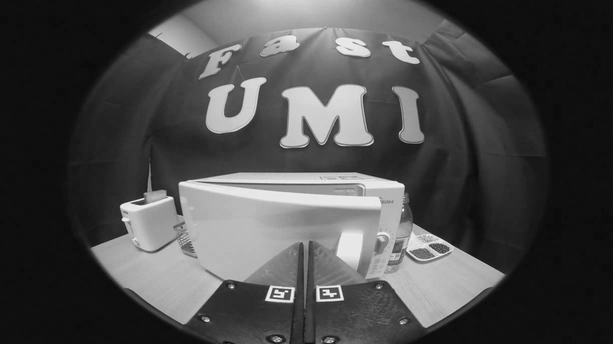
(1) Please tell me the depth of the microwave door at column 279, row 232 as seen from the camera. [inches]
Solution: 6.1 inches
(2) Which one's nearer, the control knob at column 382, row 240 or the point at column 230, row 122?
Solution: the control knob at column 382, row 240
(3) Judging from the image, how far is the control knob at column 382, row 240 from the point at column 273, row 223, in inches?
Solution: 7.1 inches
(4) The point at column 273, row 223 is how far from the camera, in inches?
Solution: 6.1 inches
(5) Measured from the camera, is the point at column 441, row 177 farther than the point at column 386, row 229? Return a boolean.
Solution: true
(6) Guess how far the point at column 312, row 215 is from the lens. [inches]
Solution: 5.7 inches
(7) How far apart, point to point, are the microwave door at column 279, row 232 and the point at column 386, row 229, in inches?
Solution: 6.9 inches
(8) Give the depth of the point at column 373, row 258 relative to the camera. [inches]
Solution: 9.1 inches
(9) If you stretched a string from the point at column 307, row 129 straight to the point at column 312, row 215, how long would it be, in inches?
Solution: 19.3 inches
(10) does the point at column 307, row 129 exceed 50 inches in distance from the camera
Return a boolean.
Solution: false
